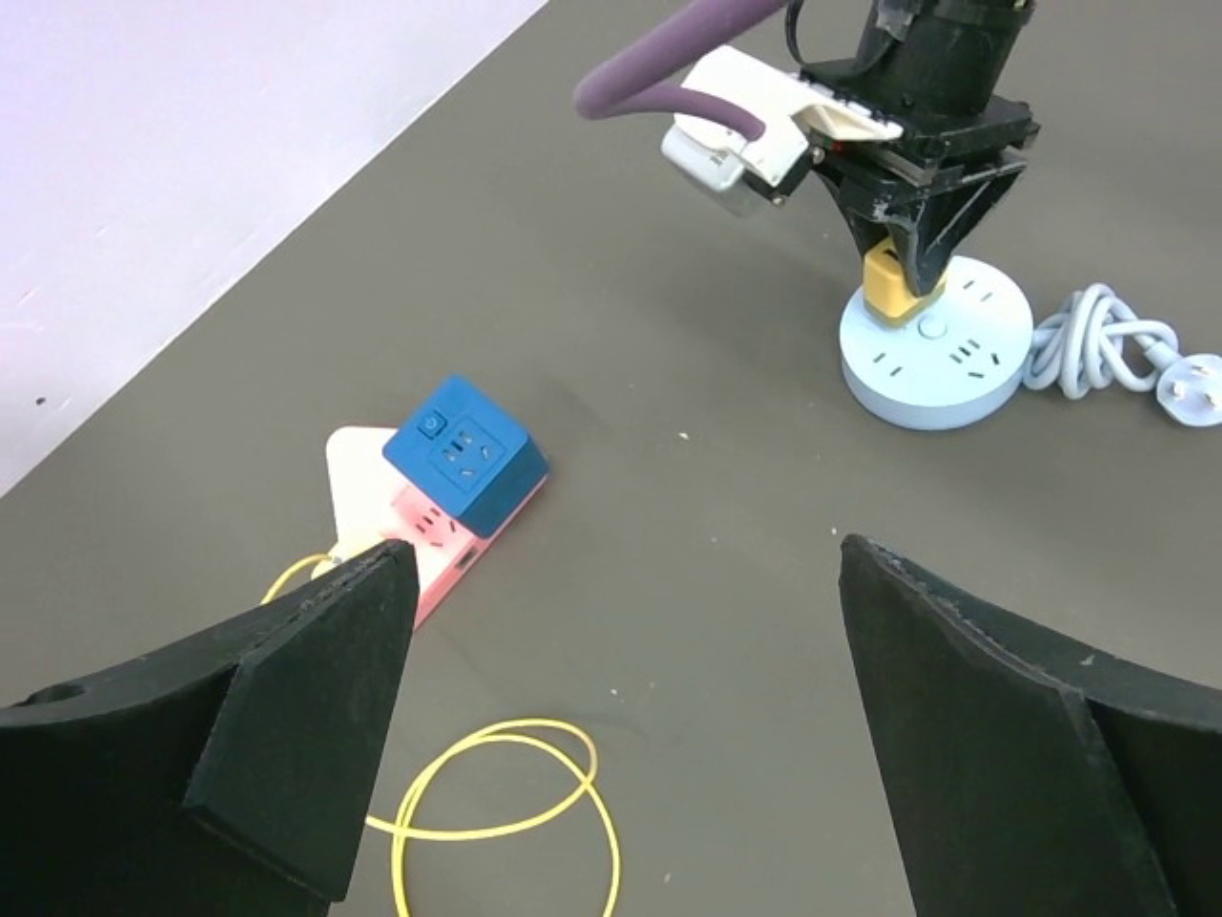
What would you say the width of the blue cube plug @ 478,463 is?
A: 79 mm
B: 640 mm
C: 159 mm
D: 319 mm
A: 79 mm
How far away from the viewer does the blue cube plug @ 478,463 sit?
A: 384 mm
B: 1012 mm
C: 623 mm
A: 384 mm
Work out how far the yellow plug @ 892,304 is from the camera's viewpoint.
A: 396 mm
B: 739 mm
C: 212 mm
A: 396 mm
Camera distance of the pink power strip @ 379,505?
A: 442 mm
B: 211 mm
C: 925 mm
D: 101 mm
A: 442 mm
